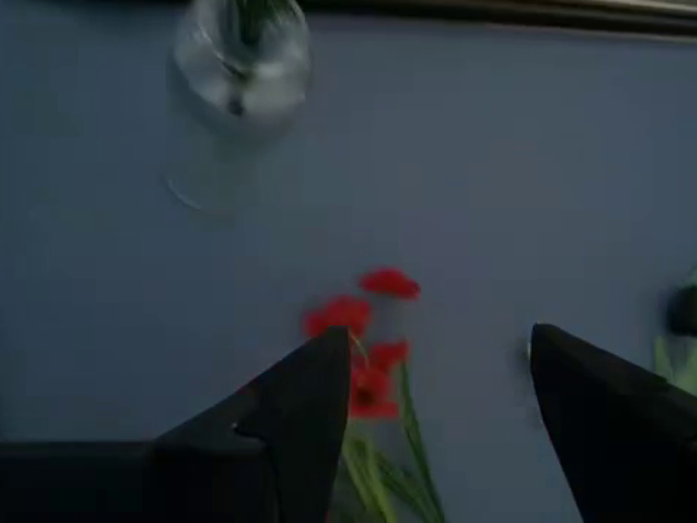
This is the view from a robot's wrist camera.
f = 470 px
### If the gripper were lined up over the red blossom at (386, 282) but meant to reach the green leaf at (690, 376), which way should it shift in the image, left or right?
right

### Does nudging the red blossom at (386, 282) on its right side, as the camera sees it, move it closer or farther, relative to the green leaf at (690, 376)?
farther

